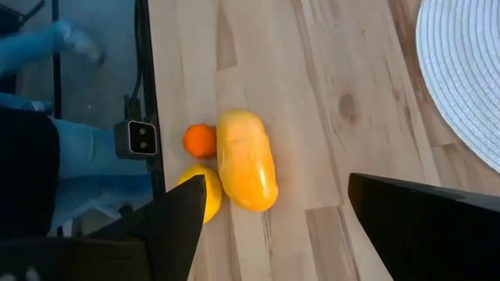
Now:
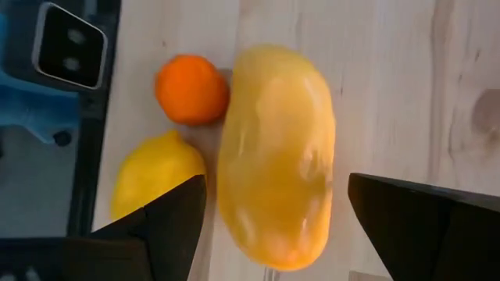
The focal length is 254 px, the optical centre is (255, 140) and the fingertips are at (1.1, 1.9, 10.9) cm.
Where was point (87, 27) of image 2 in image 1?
[146, 125]
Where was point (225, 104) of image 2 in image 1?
[215, 143]
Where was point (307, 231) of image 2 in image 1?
[266, 189]
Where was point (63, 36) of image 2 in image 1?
[137, 133]
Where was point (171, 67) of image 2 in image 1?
[188, 132]
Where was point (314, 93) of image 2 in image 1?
[253, 127]
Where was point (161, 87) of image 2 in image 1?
[186, 144]
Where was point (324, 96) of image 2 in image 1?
[259, 127]
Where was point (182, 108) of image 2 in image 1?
[198, 151]
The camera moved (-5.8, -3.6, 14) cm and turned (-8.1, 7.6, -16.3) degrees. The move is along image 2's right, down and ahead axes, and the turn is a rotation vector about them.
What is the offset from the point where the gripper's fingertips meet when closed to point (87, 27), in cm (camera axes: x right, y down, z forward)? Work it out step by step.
Match in image 1: (146, 125)
Lens distortion: small, but there's too little parallax to triangulate reliably
Estimated depth ≈ 17.0 cm
Right of the camera ≈ -11.4 cm
Down from the camera ≈ -7.7 cm
Offset = (right, down, depth) - fingertips = (-11.4, -7.7, 17.0) - (1.1, 1.9, 10.9) = (-12.5, -9.6, 6.1) cm
Is that point where the fingertips would close? no
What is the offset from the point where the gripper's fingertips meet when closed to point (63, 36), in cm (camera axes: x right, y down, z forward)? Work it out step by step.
Match in image 1: (137, 133)
Lens distortion: small
With the camera's turn undone = (137, 133) rotated by (8.1, -7.6, 16.3) degrees = (103, 54)
Shift in x = 103 - 63 = 40 px
Pixels from centre = 103 - 255 = -152 px
Depth = (focal length * move right - pixels from centre * move ahead) / shift = (254 * (-5.8) - (-152) * 14) / 40 = (-1473.2 - (-2128)) / 40 = 654.8 / 40 = 16.4 cm
Right of the camera ≈ -12.6 cm
Down from the camera ≈ -6.9 cm
Offset = (right, down, depth) - fingertips = (-12.6, -6.9, 16.4) - (1.1, 1.9, 10.9) = (-13.7, -8.8, 5.5) cm
Is that point where the fingertips would close? no
